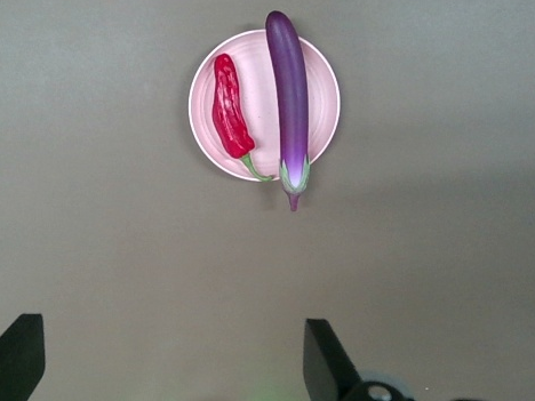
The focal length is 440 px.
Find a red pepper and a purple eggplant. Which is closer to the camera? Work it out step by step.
Red pepper: at (238, 143), depth: about 58.6 cm
Purple eggplant: at (284, 43), depth: about 52.4 cm
Compare the depths: 52.4 < 58.6
Answer: purple eggplant
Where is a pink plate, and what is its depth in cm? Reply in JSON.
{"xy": [246, 47], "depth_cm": 58.7}
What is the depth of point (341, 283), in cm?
65.6
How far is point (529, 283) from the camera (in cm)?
64.1
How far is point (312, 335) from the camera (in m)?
0.138
